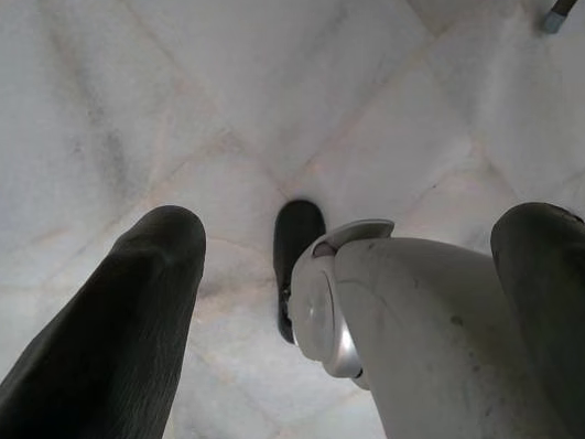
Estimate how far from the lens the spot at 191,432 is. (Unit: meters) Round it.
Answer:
That's 0.63m.
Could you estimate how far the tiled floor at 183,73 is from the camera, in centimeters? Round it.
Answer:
57cm.
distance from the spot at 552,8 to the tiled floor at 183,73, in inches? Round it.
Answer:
It's about 19in.
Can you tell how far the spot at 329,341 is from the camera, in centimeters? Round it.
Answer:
Roughly 27cm from the viewpoint.
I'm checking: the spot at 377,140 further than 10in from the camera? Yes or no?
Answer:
Yes.
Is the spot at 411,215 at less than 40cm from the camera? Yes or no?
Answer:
No.
